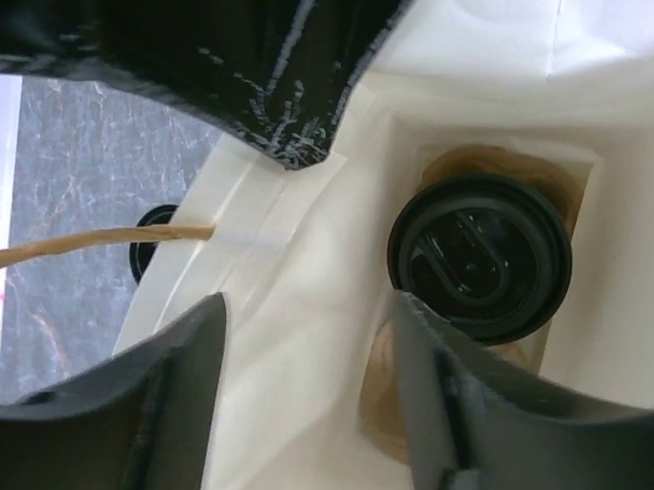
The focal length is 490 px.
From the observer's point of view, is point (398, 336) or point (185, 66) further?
point (398, 336)

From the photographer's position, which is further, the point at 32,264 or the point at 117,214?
the point at 32,264

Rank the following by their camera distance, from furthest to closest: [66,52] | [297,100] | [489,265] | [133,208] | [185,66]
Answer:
[133,208]
[489,265]
[297,100]
[185,66]
[66,52]

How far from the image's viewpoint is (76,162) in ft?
1.685

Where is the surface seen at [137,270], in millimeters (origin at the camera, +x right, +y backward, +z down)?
(-174, -440, 23)

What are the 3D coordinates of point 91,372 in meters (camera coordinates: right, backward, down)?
(-0.043, -0.087, 0.023)

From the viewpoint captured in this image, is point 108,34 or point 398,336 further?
point 398,336

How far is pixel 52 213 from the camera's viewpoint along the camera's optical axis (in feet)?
1.739

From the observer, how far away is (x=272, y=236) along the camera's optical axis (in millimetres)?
165

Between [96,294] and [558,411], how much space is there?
52.0 centimetres

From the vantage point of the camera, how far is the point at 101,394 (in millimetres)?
75

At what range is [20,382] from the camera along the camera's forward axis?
55.7 centimetres

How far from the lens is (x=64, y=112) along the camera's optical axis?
520 millimetres

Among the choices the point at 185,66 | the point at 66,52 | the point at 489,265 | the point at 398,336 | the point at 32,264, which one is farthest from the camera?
the point at 32,264

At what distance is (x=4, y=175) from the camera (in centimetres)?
55.4

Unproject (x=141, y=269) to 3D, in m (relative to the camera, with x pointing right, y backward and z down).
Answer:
(-0.171, -0.442, 0.022)

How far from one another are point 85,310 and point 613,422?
0.552 m

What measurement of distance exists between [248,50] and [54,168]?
1.716 feet

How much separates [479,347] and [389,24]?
0.069m

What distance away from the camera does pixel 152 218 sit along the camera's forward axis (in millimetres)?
433

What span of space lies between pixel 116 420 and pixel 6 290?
60.9 cm

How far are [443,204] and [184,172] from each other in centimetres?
29.5

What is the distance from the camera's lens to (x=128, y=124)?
48.4 centimetres
